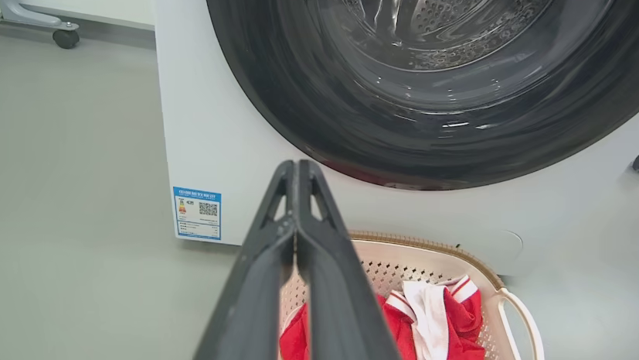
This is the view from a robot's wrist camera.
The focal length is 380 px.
The distance from the camera to the spot at x=21, y=256 minus the distance to the spot at x=457, y=103 comes out to 12.1 cm.
The depth of the spot at x=28, y=166 is 69.8 cm.
The camera sees the spot at x=609, y=267 at a depth of 82.6 cm.
